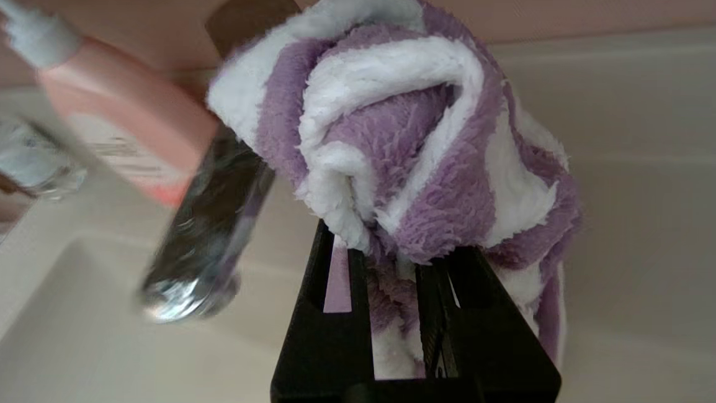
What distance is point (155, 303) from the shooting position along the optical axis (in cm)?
16.3

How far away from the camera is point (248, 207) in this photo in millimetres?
181

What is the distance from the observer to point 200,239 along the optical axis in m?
0.18

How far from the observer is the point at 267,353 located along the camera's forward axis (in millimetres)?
355

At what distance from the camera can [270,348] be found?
0.35 m

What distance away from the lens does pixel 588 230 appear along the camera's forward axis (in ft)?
0.71

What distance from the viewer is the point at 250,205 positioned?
0.18m

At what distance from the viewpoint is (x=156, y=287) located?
0.17m

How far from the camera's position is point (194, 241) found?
0.18 meters
